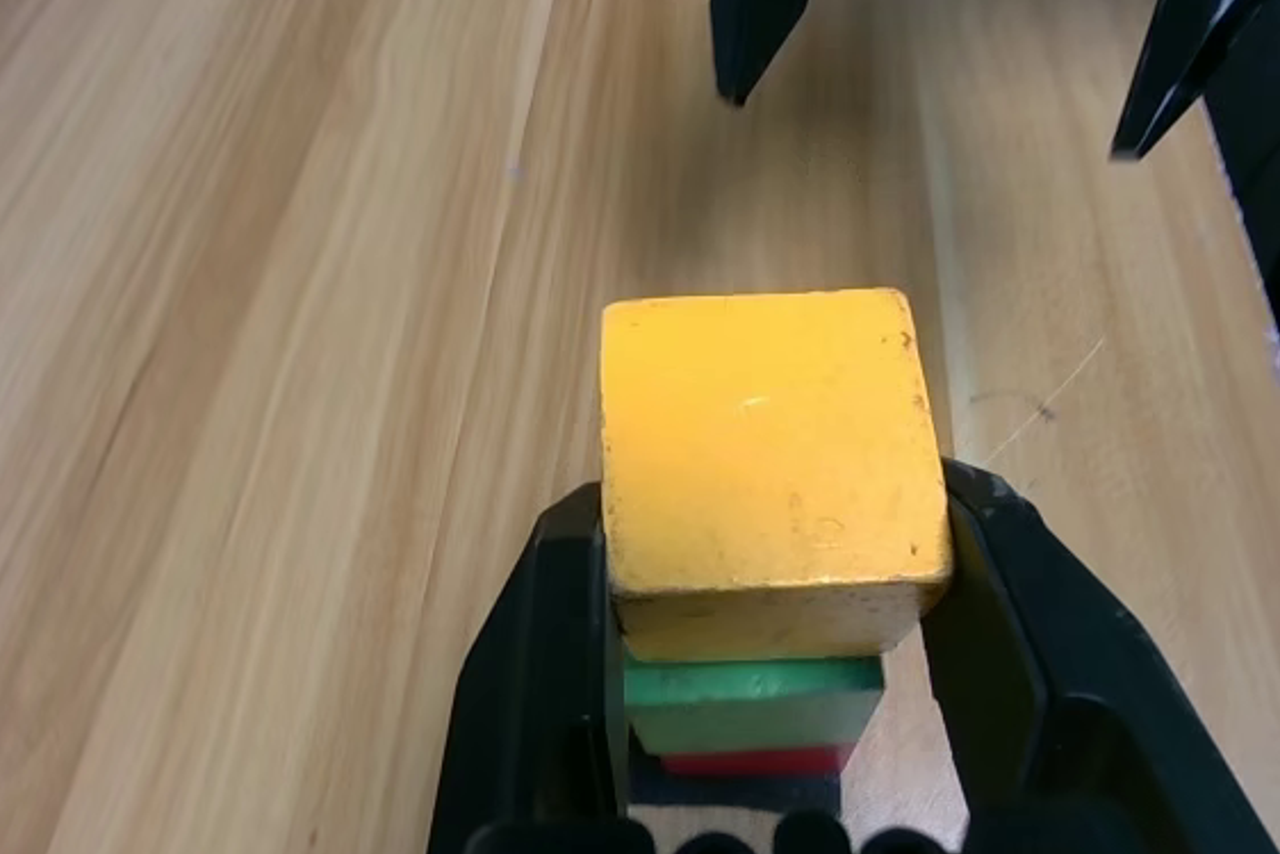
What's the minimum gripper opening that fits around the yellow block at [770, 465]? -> Roughly 40 mm.
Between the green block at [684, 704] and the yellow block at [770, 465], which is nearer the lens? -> The yellow block, I think.
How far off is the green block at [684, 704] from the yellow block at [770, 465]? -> 42 mm or so.
